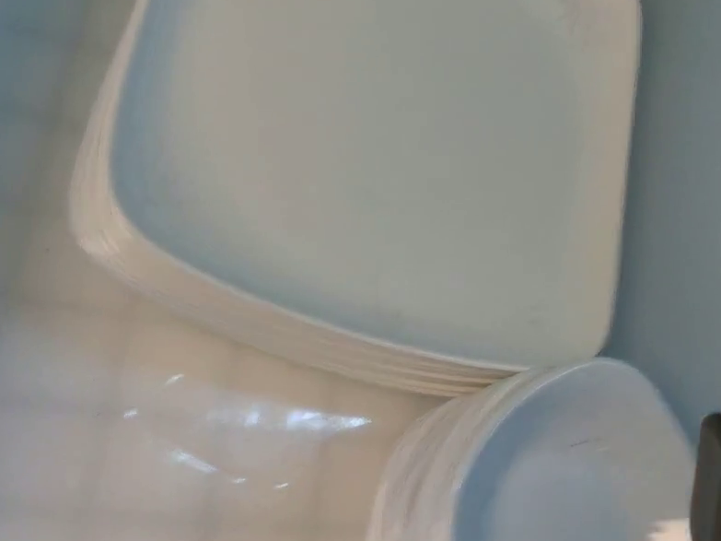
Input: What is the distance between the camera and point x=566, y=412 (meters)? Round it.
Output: It's roughly 0.33m from the lens.
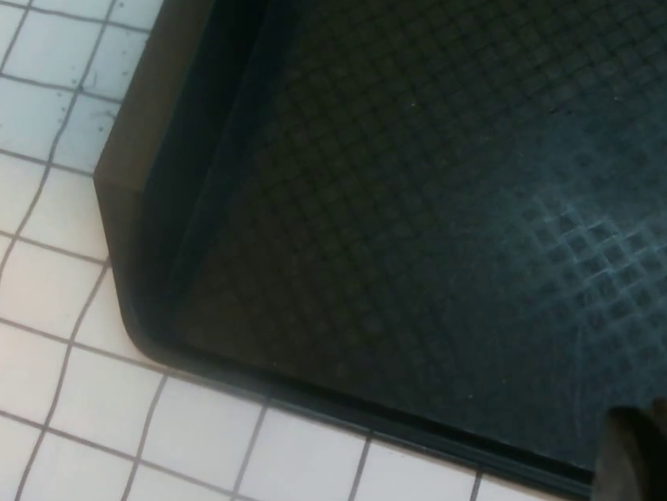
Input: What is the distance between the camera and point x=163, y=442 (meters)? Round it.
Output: It's roughly 0.33m from the lens.
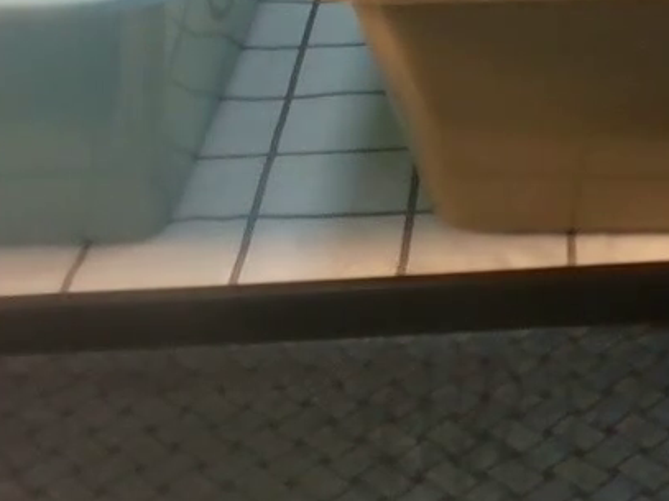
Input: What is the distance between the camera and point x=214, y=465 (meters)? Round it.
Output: It's roughly 0.37m from the lens.
